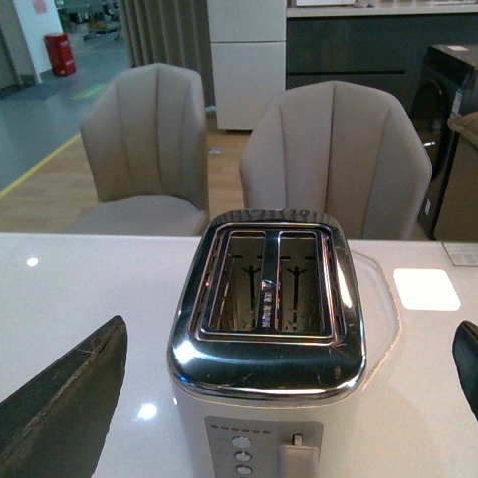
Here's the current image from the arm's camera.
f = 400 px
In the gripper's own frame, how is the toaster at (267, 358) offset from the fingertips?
Left 0.001 meters; down 0.146 meters; forward 0.132 meters

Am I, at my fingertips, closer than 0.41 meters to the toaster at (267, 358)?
Yes

